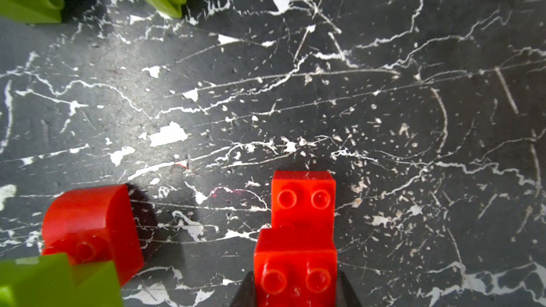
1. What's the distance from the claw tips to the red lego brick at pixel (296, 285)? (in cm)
1.6 cm
